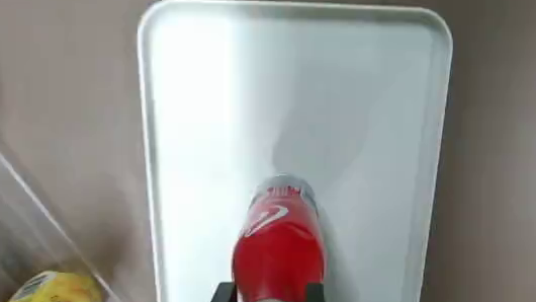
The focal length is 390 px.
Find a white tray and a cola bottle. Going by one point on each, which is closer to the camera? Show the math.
White tray: pixel (372, 131), depth ≈ 37.2 cm
Cola bottle: pixel (278, 237), depth ≈ 20.6 cm
Comparison: 20.6 < 37.2
Closer to the camera: cola bottle
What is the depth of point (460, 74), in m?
0.363
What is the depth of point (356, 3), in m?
0.340
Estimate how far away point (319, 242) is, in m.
0.219
